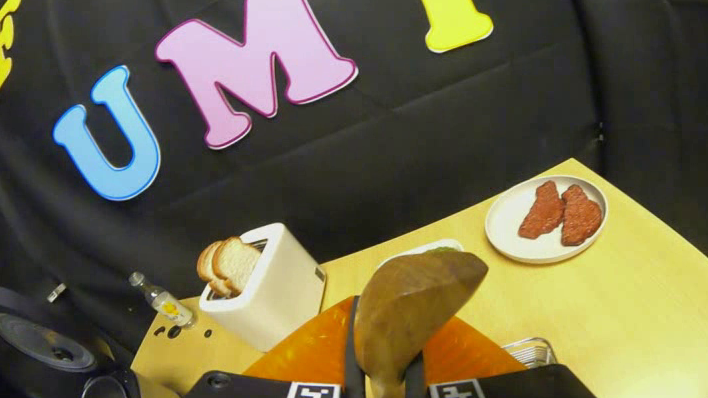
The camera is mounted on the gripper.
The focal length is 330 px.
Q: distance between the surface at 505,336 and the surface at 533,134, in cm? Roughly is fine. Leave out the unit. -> 56
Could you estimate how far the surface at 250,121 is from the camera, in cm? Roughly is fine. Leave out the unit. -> 62
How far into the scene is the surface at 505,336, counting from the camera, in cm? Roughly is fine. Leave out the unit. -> 34
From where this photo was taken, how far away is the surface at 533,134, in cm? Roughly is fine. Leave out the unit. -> 68
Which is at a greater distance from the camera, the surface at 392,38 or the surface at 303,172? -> surface at 303,172
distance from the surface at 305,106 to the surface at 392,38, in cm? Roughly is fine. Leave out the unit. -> 24
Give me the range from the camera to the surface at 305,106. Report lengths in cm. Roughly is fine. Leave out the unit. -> 62
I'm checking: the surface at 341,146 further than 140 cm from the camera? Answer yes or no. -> No
